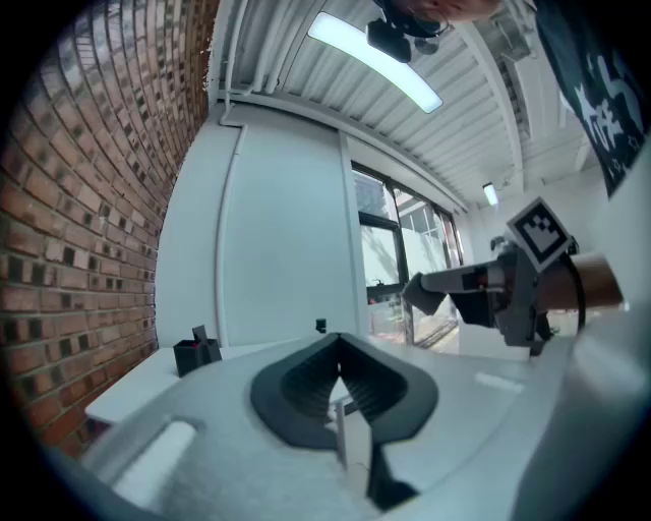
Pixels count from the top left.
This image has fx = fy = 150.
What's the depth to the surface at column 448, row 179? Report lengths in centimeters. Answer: about 219.6 cm
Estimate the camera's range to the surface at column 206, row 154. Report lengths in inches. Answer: about 29.5 in
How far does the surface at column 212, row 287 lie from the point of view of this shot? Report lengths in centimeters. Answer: about 68.5 cm
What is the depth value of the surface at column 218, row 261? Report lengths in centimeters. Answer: about 71.2 cm
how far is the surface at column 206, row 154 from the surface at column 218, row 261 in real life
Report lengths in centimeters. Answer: about 76.4 cm
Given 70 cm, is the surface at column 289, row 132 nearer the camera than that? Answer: nope
